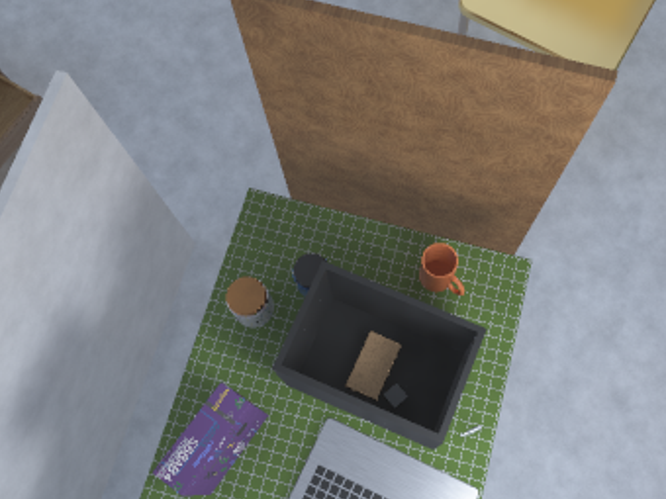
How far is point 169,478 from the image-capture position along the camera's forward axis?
1218 mm

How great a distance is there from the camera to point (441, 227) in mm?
1954

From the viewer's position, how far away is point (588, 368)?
6.783ft

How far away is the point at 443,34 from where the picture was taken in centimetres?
115.9

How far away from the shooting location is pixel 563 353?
6.838ft

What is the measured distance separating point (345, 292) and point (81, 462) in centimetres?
86.6

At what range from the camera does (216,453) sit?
1.24 m

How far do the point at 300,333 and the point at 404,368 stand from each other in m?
0.25

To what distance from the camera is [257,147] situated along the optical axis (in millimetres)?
2321

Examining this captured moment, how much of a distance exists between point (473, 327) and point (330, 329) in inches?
13.17

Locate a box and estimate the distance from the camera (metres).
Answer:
[373,366], 1.440 metres

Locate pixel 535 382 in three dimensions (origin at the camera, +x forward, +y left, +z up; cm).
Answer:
(206.6, -55.7, -36.5)

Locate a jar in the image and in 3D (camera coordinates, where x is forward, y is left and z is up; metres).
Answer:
[249, 302], at (1.409, 0.150, -0.096)

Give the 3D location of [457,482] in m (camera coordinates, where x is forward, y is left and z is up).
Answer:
(1.384, -0.227, -0.423)

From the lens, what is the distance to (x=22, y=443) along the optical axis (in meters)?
1.53
